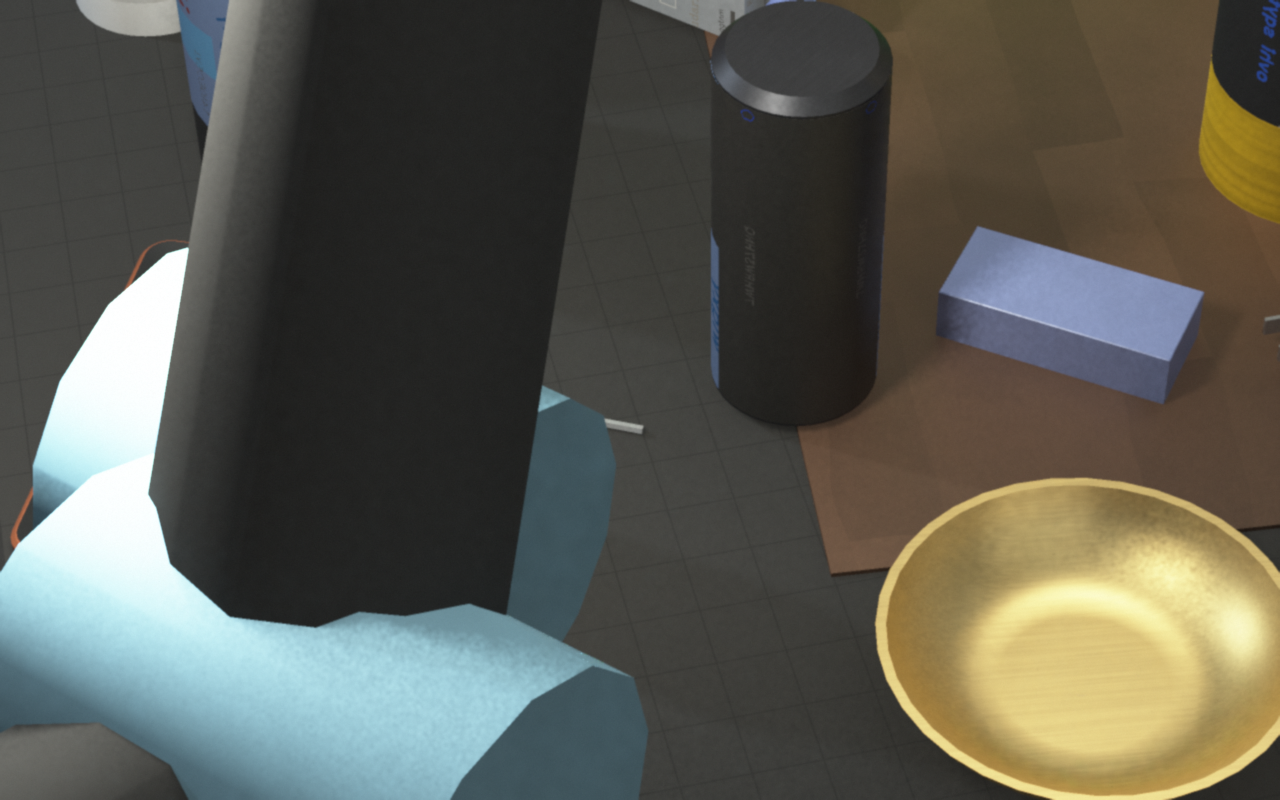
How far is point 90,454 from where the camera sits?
0.667 m

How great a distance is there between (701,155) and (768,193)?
17.1 cm

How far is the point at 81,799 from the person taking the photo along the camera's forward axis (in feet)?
1.683

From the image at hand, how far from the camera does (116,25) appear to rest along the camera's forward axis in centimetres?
113.1

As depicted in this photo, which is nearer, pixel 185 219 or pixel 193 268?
pixel 193 268

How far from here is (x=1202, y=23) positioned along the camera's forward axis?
3.685 ft

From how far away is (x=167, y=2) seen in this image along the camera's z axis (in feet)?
3.682

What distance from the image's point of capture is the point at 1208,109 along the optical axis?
1.053 metres

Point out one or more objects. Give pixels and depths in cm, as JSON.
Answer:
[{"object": "can", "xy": [798, 210], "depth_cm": 91.3}]

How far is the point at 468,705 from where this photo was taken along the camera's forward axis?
1.690 ft

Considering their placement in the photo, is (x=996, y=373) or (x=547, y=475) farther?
(x=996, y=373)

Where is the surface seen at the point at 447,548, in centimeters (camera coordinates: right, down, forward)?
(-3.3, 2.6, 53.8)

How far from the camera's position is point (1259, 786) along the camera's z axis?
88.1 centimetres

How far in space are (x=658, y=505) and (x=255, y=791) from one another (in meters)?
0.456

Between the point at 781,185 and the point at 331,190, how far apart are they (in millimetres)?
385

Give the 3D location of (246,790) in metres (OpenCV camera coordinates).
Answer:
(-0.065, 0.064, 0.513)

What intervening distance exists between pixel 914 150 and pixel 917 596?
22.0 cm

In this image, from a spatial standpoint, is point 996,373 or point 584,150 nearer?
point 996,373
